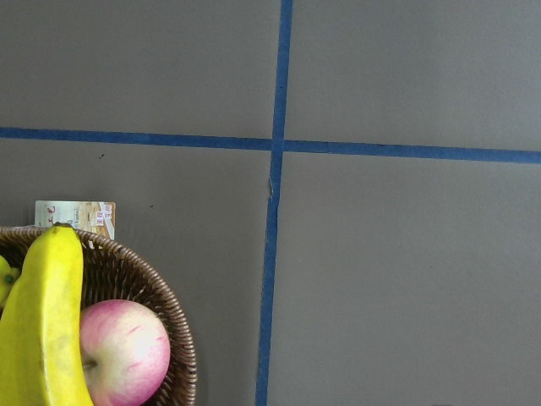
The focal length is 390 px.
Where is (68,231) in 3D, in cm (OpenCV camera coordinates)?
(-15.3, 2.2, 29.4)

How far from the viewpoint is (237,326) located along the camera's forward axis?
34.3 cm

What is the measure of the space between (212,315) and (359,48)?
26.4cm

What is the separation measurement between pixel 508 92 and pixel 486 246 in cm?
12.8

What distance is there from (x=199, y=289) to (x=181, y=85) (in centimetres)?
18.2

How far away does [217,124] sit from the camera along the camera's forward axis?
344 millimetres

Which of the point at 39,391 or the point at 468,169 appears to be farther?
the point at 468,169

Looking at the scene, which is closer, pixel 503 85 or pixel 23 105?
pixel 503 85

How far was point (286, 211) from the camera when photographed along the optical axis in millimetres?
339

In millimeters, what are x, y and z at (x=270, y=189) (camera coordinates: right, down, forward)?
(-1, -10, 340)

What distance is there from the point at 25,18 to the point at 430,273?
0.431 m

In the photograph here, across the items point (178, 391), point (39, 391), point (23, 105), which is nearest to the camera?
point (39, 391)

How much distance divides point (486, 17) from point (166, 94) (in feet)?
0.917

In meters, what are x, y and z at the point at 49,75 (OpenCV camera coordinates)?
(-0.205, -0.116, 0.359)

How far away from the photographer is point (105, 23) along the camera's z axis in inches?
13.94

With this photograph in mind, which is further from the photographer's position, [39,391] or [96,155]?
[96,155]

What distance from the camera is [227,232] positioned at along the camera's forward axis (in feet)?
1.128

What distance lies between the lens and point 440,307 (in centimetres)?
32.7

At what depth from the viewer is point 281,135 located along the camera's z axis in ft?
1.113

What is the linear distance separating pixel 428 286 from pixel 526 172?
123 mm

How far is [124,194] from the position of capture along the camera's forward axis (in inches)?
13.87

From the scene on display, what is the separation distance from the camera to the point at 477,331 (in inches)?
12.79

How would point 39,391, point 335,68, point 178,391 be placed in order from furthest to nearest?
point 335,68 → point 178,391 → point 39,391
